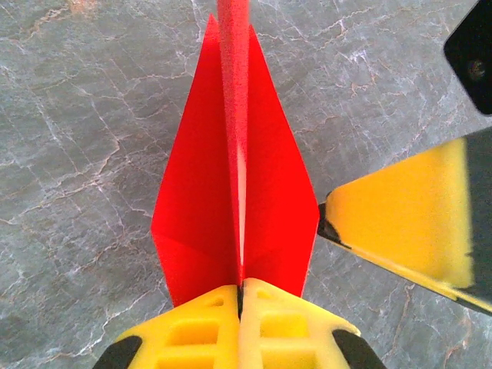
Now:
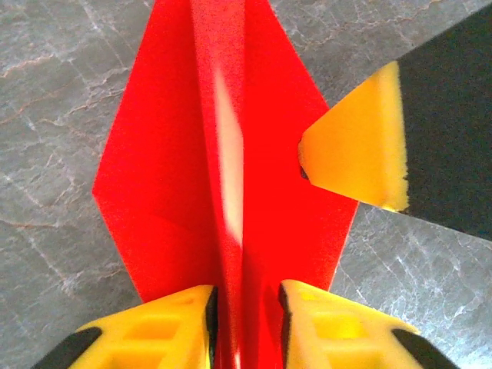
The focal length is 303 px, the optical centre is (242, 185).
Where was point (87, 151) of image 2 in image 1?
[38, 246]
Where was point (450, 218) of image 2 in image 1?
moved
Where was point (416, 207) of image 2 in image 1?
moved
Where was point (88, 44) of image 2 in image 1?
[46, 152]
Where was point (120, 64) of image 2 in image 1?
[74, 169]
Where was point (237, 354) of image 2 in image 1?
out of view
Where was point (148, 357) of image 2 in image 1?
on the gripper
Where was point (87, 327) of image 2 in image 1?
on the gripper
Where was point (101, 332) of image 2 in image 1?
on the gripper
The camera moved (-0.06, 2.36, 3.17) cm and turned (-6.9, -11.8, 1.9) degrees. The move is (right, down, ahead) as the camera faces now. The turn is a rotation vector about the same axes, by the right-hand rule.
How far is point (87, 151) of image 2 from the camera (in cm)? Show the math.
In image 1: (38, 246)
Lens distortion: small
Corrected for the turn = (38, 246) rotated by (6.9, 11.8, -1.9) degrees = (122, 209)
Shift in y = 209 - 151 = 58 px
Pixels from centre = 209 - 185 = 24 px
Depth = (focal length · move down - pixels from centre · move ahead) / shift = (303 · 2.36 - 24 · 3.17) / 58 = (715.08 - 76.08) / 58 = 639 / 58 = 11.0 cm
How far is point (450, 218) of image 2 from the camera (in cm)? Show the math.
In image 1: it moved, so can't triangulate
Estimated depth ≈ 6.2 cm
